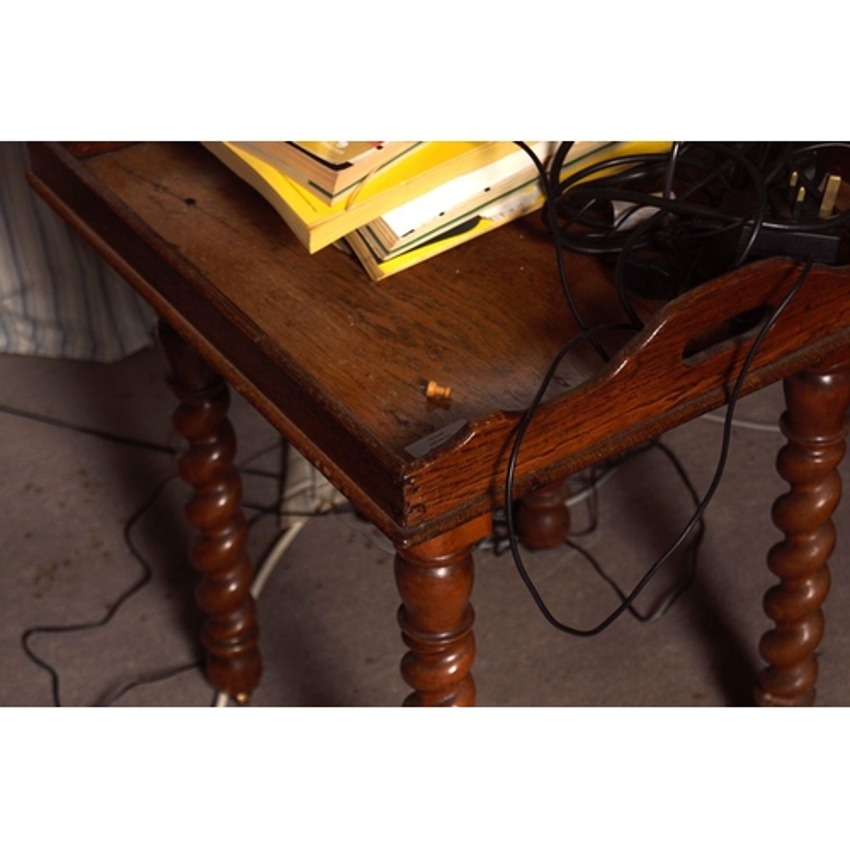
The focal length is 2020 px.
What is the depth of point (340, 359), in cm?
165.5
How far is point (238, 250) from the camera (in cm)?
177.6
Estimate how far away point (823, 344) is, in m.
1.72
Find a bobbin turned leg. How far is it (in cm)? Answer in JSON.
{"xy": [215, 519], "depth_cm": 208.9}
